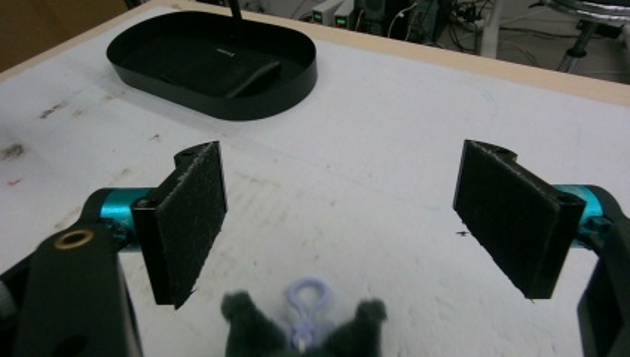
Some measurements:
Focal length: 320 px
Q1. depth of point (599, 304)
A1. About 6.4 centimeters.

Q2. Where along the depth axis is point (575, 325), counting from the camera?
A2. About 18.7 centimeters from the camera.

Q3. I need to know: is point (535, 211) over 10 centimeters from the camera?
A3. No.

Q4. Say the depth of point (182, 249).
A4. 8.0 centimeters from the camera.

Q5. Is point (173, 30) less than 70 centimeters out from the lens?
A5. Yes.

